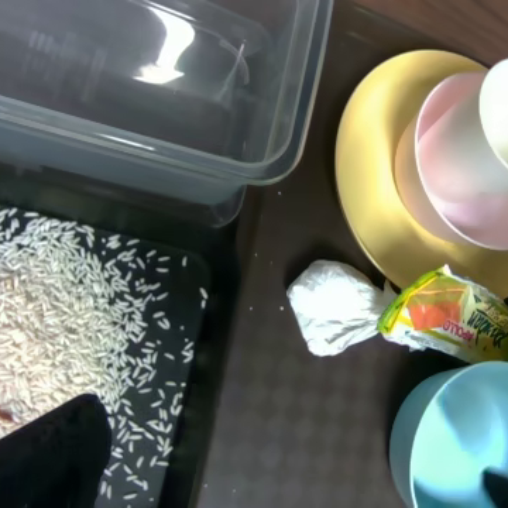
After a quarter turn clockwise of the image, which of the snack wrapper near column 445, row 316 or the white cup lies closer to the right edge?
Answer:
The white cup.
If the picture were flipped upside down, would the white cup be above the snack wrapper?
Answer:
No.
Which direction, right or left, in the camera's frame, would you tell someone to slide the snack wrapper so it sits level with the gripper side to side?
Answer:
Left.
